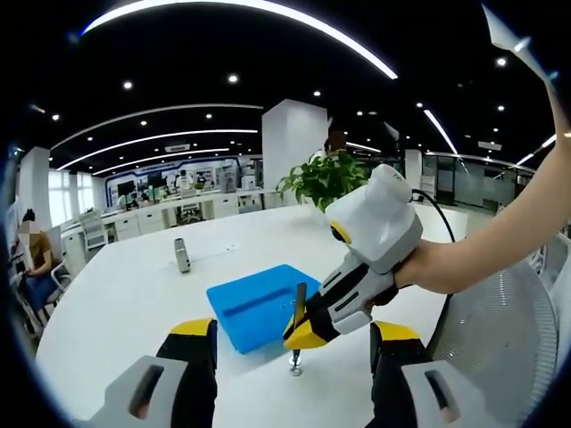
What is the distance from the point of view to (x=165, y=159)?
415.6 cm

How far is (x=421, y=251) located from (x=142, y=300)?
50.4 centimetres

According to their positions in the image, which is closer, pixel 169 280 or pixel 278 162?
pixel 169 280

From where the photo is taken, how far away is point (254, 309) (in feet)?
1.00

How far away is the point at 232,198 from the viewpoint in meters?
2.66

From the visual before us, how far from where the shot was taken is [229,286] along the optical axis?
0.981ft

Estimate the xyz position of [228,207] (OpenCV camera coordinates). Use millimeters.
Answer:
(-1003, -358, 2628)

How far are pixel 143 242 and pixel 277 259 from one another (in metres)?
0.71

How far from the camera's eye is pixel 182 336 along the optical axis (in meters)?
0.07

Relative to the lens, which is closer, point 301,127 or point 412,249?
point 412,249

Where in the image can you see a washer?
(294, 367)

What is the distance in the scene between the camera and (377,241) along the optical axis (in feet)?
0.44

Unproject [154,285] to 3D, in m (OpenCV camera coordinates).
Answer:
(-0.359, 0.137, 0.361)

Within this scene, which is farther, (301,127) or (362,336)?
(301,127)

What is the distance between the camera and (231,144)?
15.514 feet

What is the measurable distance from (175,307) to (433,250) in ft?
1.38

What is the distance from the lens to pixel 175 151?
4188mm

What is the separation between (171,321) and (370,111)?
4.37 m
